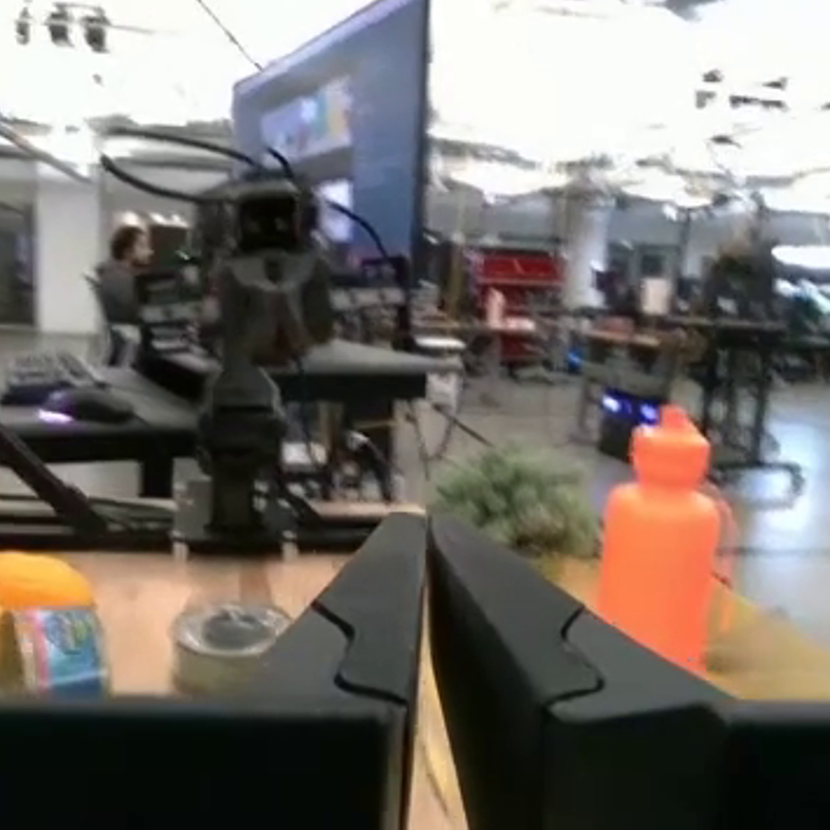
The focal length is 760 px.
Suppose the arm on whichever side of the frame is closer handles the orange bottle near x=660, y=545. Is that the right-side arm?
1: no
2: yes
=> 2
Pushing it toward the image centre, which direction does the orange bottle near x=660, y=545 go: left or right?
1: left
2: right
=> 1
